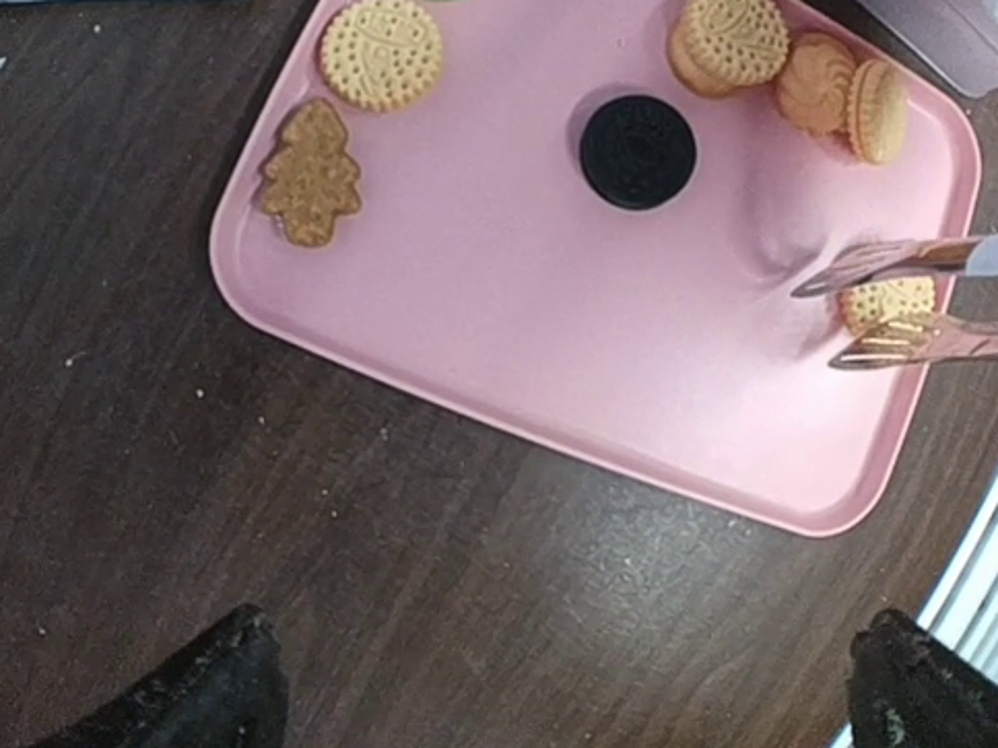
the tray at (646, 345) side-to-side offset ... right by 3.2 cm
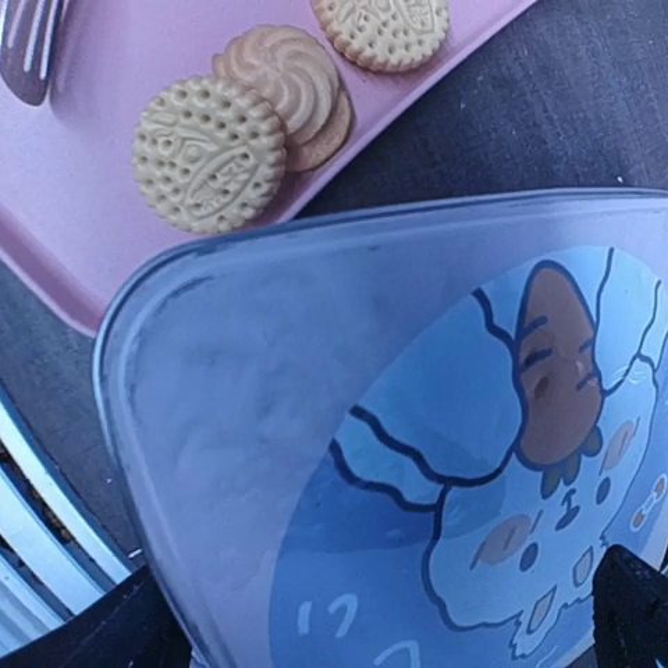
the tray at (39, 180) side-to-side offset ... left by 11.5 cm
